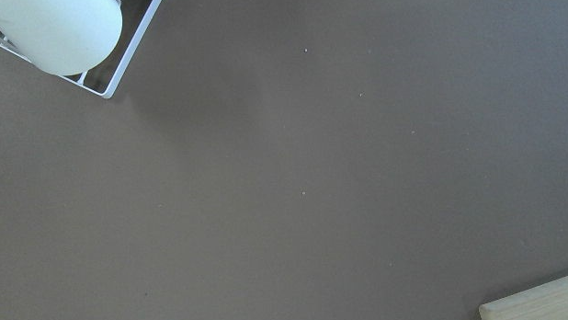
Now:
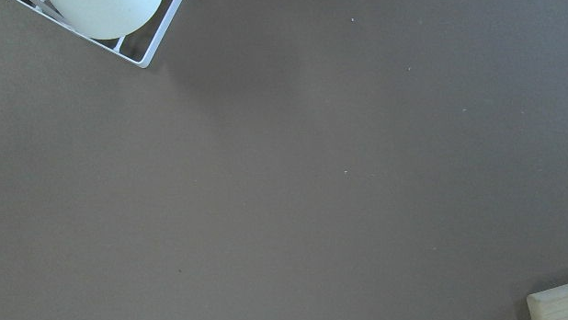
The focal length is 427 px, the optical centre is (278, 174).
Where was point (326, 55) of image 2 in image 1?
[282, 83]
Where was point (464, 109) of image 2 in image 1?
[413, 131]
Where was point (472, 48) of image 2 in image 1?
[418, 74]
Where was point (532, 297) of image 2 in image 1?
[483, 307]
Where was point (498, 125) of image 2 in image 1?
[445, 145]
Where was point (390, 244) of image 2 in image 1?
[348, 260]
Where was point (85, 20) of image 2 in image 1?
[44, 59]
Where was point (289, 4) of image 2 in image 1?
[246, 36]
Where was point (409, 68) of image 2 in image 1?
[360, 94]
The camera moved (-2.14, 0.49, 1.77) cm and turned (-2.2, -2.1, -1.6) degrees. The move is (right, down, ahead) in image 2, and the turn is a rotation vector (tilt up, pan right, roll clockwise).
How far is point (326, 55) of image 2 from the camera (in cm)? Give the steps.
In image 1: (282, 83)
Lens distortion: small
Without the rotation = (282, 83) rotated by (2.2, 2.1, 1.6) degrees = (301, 66)
Shift in x = 301 − 326 = -25 px
Pixels from centre = 301 − 278 = 23 px
Depth = (focal length × move right − pixels from centre × move ahead) ÷ shift = (427 × (-2.14) − 23 × 1.77) ÷ (-25) = (-913.78 − 40.71) ÷ (-25) = -954.49 ÷ (-25) = 38.2 cm
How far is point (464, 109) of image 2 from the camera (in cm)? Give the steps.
In image 1: (413, 131)
Lens distortion: small
Without the rotation = (413, 131) rotated by (2.2, 2.1, 1.6) degrees = (432, 118)
Shift in x = 432 − 464 = -32 px
Pixels from centre = 432 − 278 = 154 px
Depth = (focal length × move right − pixels from centre × move ahead) ÷ shift = (427 × (-2.14) − 154 × 1.77) ÷ (-32) = (-913.78 − 272.58) ÷ (-32) = -1186.36 ÷ (-32) = 37.1 cm
